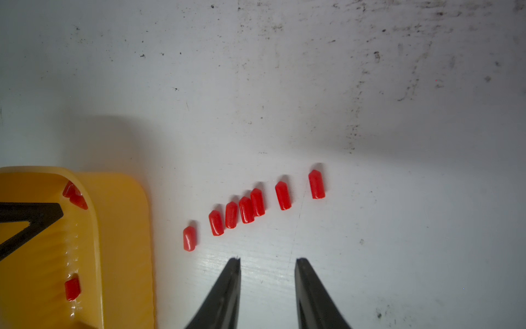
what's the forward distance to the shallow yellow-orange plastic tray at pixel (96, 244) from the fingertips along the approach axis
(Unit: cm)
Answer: ~4.4cm
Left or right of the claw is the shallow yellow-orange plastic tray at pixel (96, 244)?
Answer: Left
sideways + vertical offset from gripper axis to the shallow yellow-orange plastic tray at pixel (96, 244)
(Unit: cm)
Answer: Left: 13.8cm / down: 3.5cm
